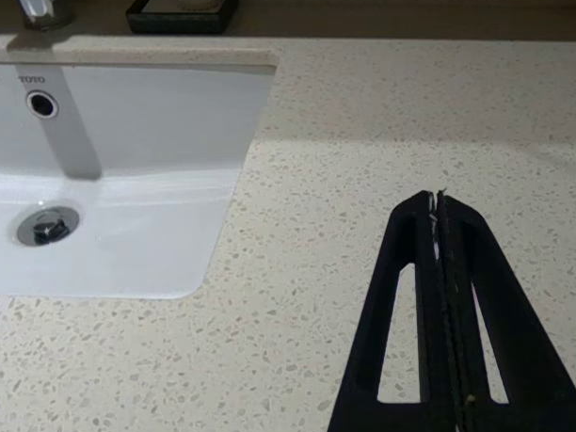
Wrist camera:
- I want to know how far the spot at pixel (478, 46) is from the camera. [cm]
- approx. 54.8 centimeters
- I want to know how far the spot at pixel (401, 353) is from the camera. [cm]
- approx. 30.0 centimeters
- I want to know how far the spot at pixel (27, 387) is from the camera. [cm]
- approx. 33.5 centimeters
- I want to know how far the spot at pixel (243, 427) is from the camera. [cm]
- approx. 29.8 centimeters
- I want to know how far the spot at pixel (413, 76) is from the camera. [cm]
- approx. 52.1 centimeters
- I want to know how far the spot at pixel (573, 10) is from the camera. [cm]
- approx. 58.5 centimeters
